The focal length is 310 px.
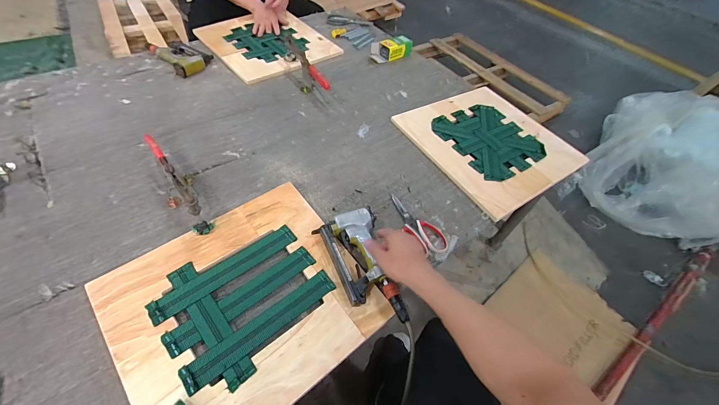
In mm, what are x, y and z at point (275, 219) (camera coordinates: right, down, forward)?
(-189, 38, 701)

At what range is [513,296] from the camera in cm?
116.3

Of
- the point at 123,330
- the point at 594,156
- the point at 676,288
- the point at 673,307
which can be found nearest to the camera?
the point at 123,330

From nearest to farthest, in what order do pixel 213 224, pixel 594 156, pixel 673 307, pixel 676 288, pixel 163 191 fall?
1. pixel 213 224
2. pixel 163 191
3. pixel 673 307
4. pixel 676 288
5. pixel 594 156

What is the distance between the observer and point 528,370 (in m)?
0.407

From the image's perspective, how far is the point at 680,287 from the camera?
4.104 ft

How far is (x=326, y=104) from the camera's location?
1.014 meters

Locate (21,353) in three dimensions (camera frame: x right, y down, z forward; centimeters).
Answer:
(-56.1, 25.0, 51.6)

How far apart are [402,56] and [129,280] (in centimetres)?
111.1

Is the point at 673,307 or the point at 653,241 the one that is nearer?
the point at 673,307

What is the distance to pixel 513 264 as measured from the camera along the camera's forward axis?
1270 millimetres

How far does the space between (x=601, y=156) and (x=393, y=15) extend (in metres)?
1.808

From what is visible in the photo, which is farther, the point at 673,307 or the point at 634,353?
the point at 673,307

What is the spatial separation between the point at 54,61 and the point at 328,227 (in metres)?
2.242

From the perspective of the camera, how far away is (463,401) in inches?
20.57

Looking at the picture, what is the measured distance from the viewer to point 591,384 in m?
1.001

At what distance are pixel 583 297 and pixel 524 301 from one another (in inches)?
9.01

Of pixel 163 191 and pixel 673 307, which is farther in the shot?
pixel 673 307

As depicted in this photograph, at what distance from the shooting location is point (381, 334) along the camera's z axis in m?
1.046

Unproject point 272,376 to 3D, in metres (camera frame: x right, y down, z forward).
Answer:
(-0.145, 0.288, 0.515)

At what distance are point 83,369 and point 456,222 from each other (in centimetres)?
76.1

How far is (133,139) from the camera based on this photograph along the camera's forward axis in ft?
2.723

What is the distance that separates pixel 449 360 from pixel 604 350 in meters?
0.859
